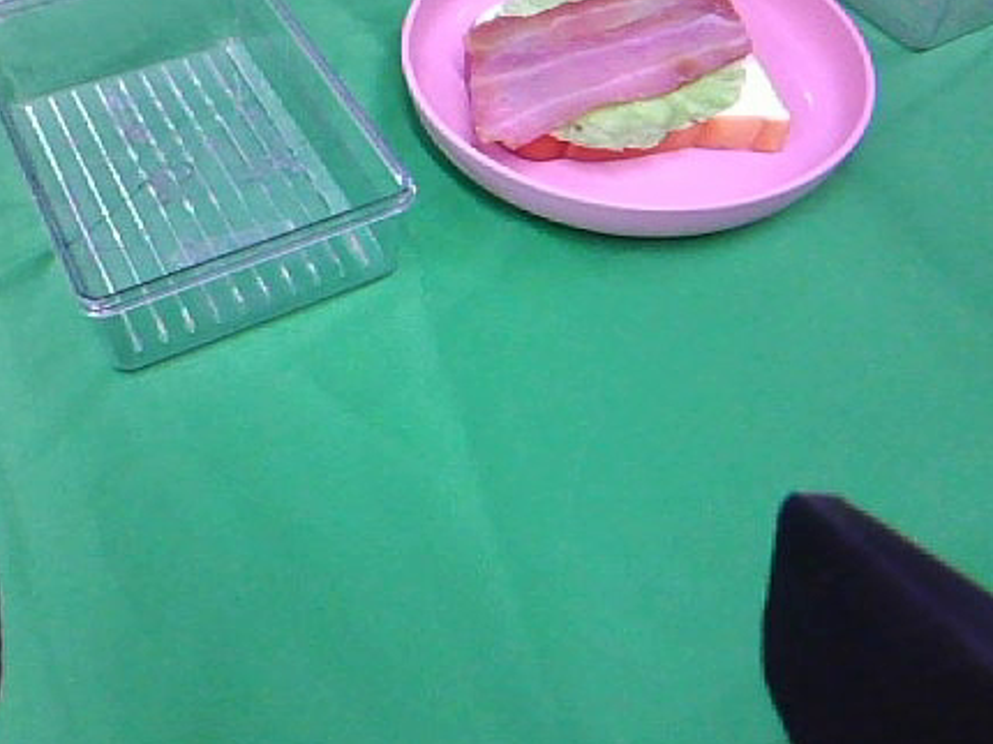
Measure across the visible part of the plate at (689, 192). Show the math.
Real size: about 20.8 cm
Opposite edges: (405, 73), (874, 73)
Size in pixels = 874 - 405 = 469 px
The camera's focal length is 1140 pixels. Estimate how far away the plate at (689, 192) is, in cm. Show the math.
Depth = focal length * real size / size in pixels = 1140 * 20.8 / 469 = 50.6 cm
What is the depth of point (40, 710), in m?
0.36
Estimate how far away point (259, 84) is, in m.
0.55
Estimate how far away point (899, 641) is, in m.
0.10
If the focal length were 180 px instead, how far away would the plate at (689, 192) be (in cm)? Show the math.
Depth = focal length * real size / size in pixels = 180 * 20.8 / 469 = 8.0 cm
